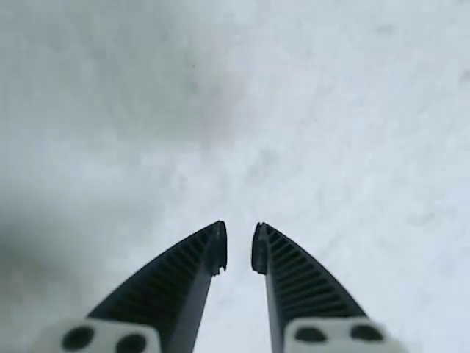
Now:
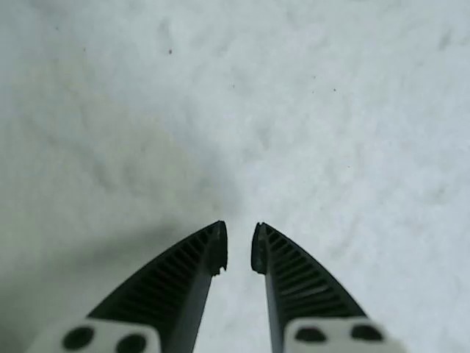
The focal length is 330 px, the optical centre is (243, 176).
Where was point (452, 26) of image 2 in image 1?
out of view
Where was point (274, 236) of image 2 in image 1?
on the gripper
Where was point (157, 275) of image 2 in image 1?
on the gripper
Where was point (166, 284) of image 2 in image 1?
on the gripper
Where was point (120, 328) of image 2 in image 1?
on the gripper
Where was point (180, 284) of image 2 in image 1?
on the gripper
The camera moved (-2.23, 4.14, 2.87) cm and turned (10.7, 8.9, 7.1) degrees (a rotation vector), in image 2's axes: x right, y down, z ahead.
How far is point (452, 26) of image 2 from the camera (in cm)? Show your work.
In image 1: out of view, so can't triangulate
Depth ≈ 20.4 cm
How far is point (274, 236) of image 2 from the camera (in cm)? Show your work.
In image 1: it moves with the camera, so can't triangulate
Depth ≈ 11.9 cm
